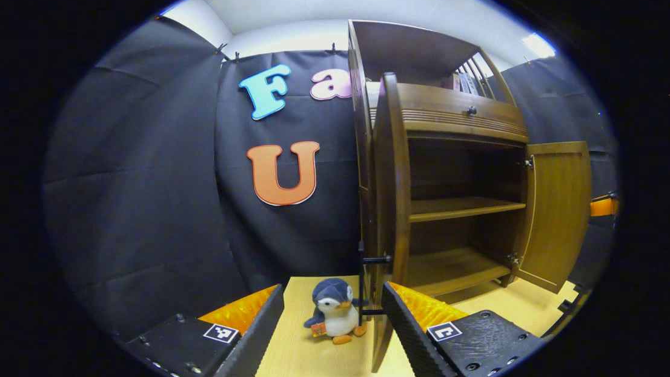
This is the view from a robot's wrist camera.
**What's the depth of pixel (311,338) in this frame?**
360mm, roughly.

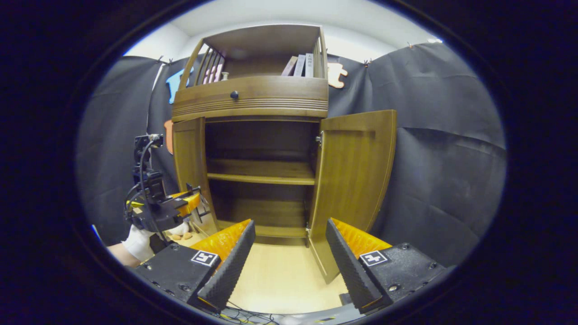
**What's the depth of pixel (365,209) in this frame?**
204mm, roughly.

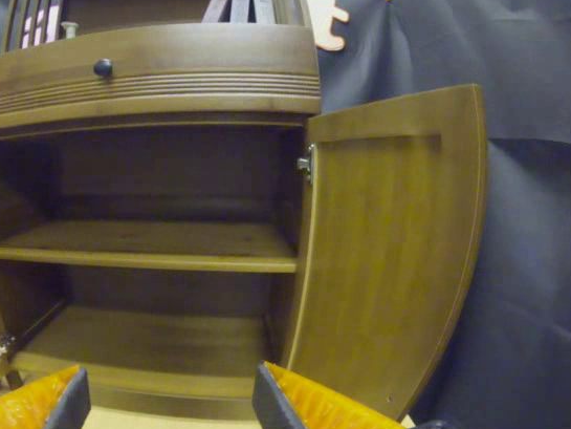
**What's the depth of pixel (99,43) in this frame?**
356mm, roughly.

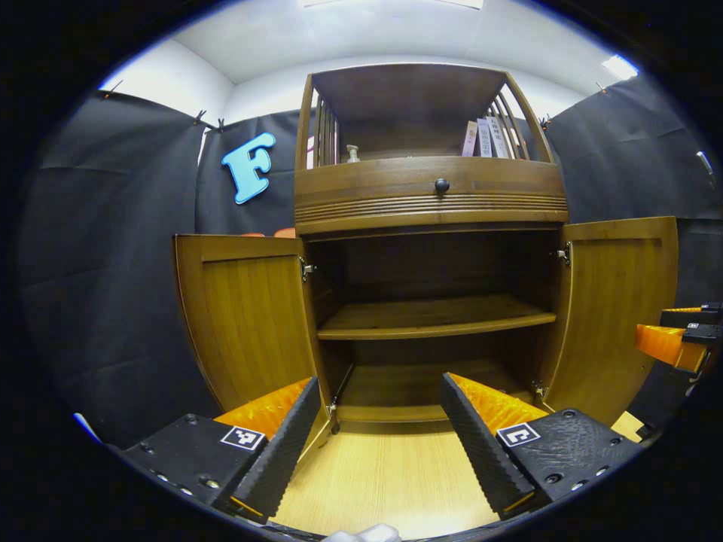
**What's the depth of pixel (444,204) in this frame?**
377mm, roughly.

